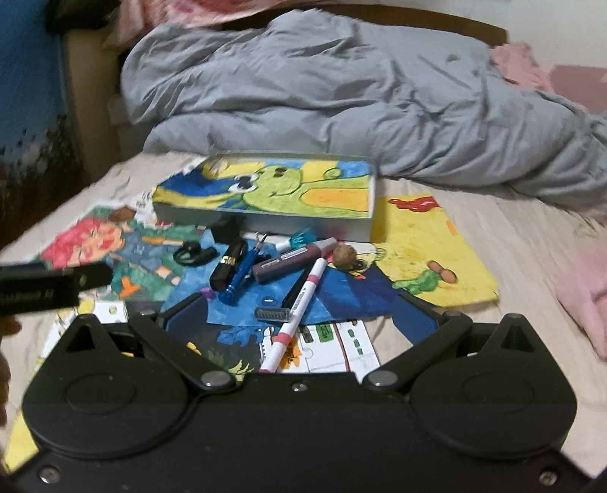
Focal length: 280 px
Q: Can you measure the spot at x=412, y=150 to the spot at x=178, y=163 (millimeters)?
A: 560 mm.
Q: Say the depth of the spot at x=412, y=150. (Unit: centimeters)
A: 50.5 cm.
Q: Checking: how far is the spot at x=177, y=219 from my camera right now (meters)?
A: 0.428 m.
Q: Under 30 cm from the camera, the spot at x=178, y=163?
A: No.
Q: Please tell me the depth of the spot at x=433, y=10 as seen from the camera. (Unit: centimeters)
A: 91.2 cm.
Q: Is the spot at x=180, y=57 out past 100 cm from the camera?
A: No.
